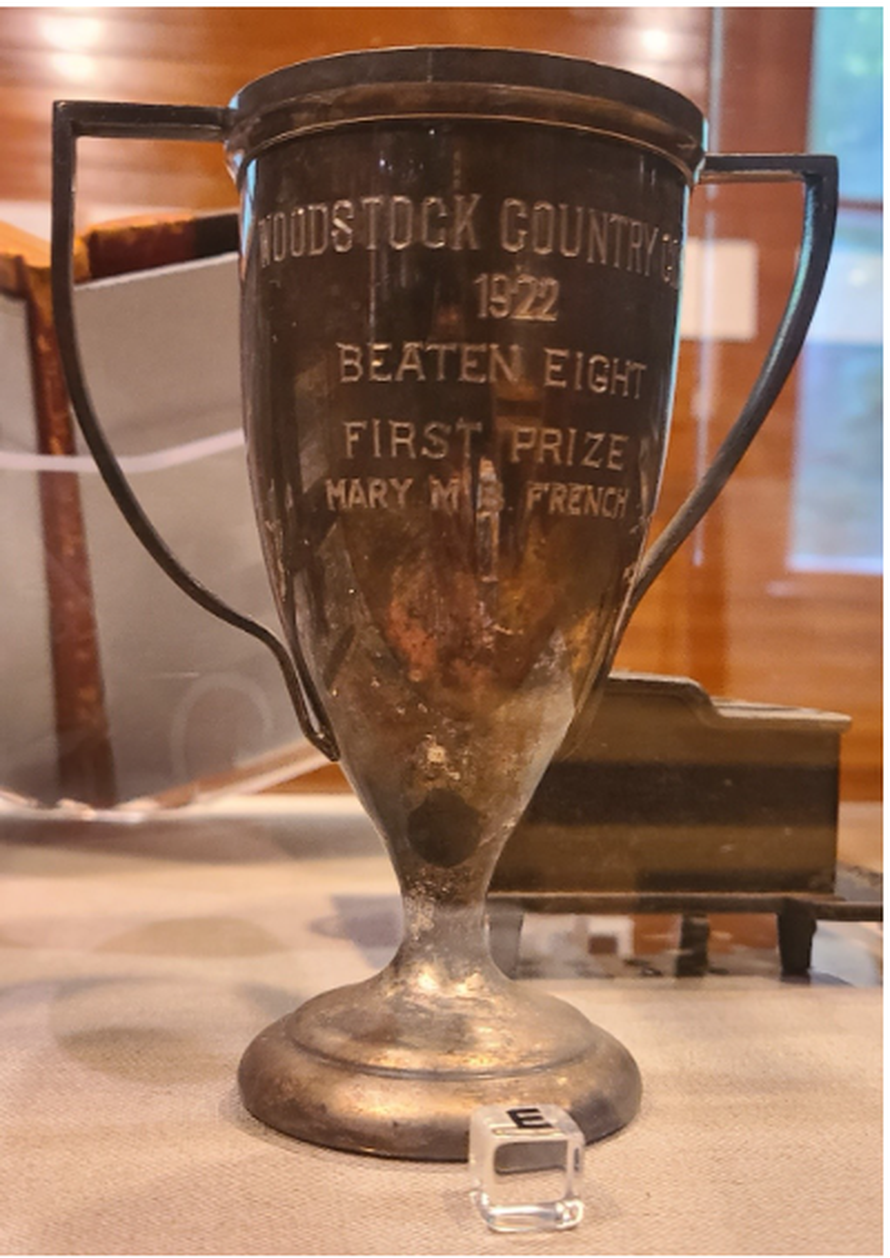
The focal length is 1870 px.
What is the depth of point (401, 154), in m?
0.283
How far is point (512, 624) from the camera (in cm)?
29.4
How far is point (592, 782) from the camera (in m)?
0.394
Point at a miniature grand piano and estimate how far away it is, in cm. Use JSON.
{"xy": [686, 820], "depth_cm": 39.5}
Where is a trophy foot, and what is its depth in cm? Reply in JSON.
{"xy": [430, 1065], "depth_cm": 29.2}
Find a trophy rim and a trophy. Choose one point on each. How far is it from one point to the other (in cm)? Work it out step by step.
Trophy rim: at (475, 99), depth ≈ 27.9 cm
Trophy: at (446, 502), depth ≈ 28.7 cm
Difference in the image plane ≈ 6.0 cm
Depth difference = 28.7 − 27.9 = 0.8 cm
Straight-line distance = √(difference in the image plane² + depth difference²) = √(6.0² + 0.8²) = 6.1 cm
